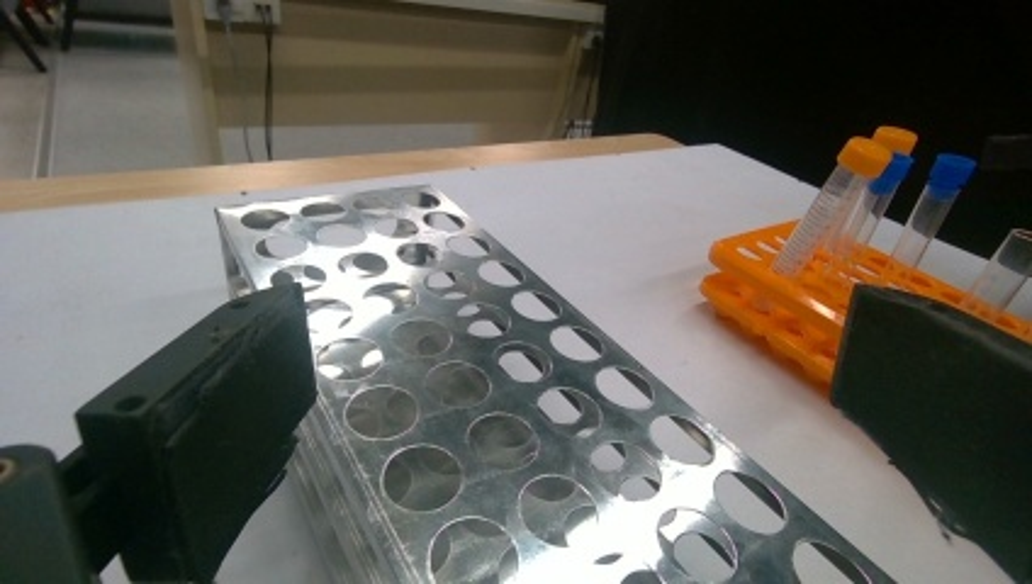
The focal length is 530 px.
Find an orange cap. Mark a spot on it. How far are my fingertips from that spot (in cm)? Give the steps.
Where the fingertips would meet: at (563, 321), depth ≈ 11.2 cm
Orange cap: at (865, 156), depth ≈ 25.1 cm
Forward = object depth − fingertip depth = 25.1 − 11.2 = 13.9 cm
Right of the fingertips ≈ 15.9 cm
Down from the fingertips ≈ -7.1 cm
Straight-line distance = √(forward² + right² + down²) = √(13.9² + 15.9² + (-7.1)²) = 22.3 cm
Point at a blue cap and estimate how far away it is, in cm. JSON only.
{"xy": [882, 186], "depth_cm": 26.9}
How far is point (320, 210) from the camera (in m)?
0.23
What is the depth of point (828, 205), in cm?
27.3
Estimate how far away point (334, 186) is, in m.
0.42
